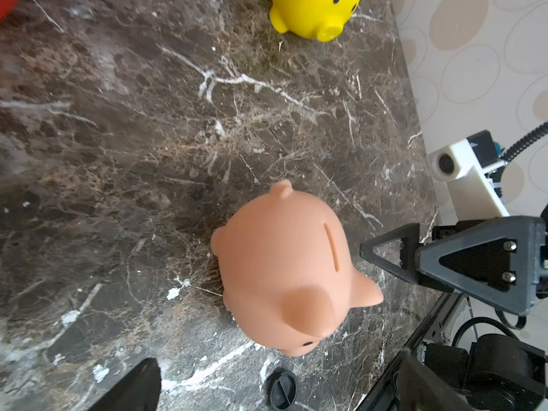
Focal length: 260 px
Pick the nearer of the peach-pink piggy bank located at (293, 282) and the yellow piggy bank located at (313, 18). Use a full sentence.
Out of the peach-pink piggy bank located at (293, 282) and the yellow piggy bank located at (313, 18), closest to the camera is the peach-pink piggy bank.
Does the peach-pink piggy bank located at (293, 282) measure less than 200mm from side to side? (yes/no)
Yes
